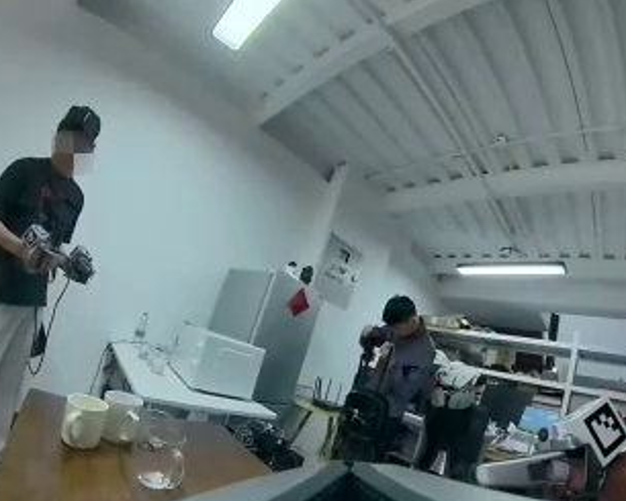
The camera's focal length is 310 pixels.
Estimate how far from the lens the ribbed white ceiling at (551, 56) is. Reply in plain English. 135 centimetres, roughly.
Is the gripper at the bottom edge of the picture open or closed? It can't be clearly seen
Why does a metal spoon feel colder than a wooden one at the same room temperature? Metal conducts heat away from your hand faster than wood does.
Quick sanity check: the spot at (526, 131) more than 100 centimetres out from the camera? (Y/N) Y.
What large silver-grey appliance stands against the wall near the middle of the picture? A refrigerator
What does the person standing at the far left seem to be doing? Holding handheld devices, perhaps controlling a robot
